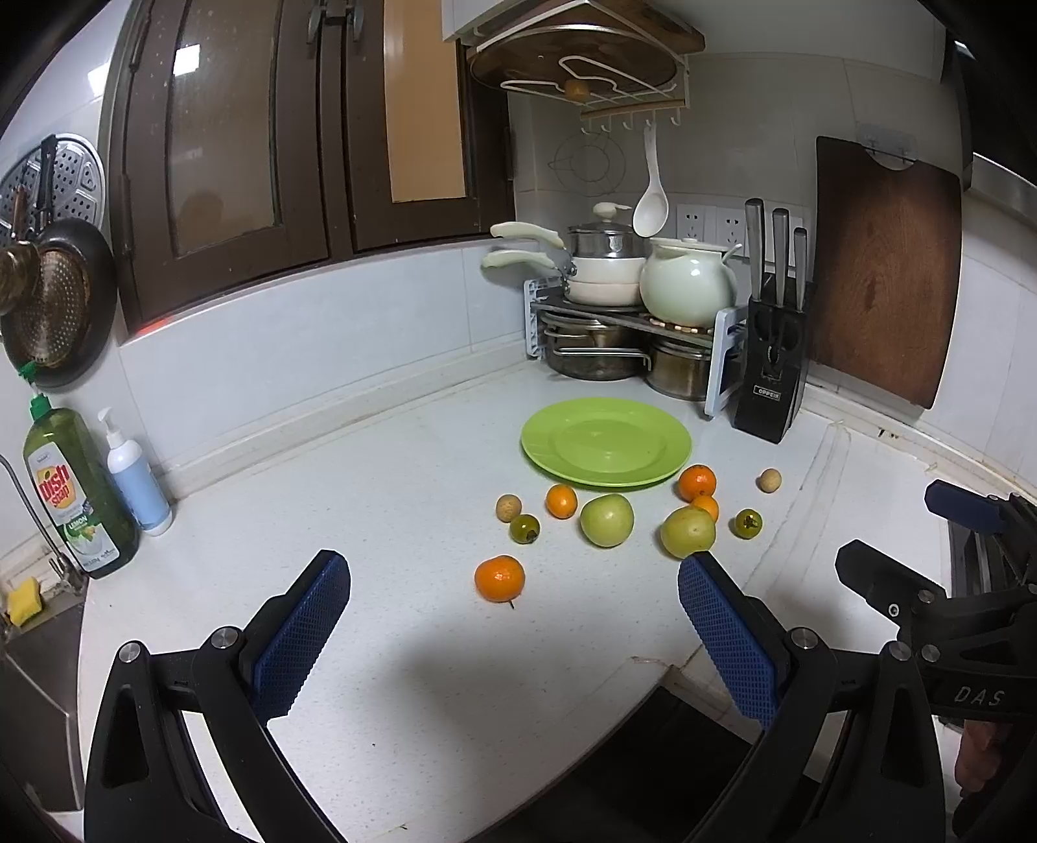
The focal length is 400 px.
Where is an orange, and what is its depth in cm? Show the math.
Pixel: (498, 578)
Endpoints: (476, 588), (523, 570)
Span in the image = √((523 − 476)² + (588 − 570)²) = 50 px
Real span ≈ 4.0 cm
Depth = focal length × real span / span in the image = 400 × 4.0 / 50 = 32.0 cm
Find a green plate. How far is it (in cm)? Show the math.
Pixel: (614, 443)
Endpoints: (521, 442), (691, 442)
Span in the image = 691 − 521 = 170 px
Real span ≈ 21.7 cm
Depth = focal length × real span / span in the image = 400 × 21.7 / 170 = 51.1 cm
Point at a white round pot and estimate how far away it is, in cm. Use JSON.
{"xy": [686, 276], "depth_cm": 48.9}
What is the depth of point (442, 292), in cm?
64.8
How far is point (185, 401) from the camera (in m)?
0.425
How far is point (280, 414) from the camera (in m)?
0.536
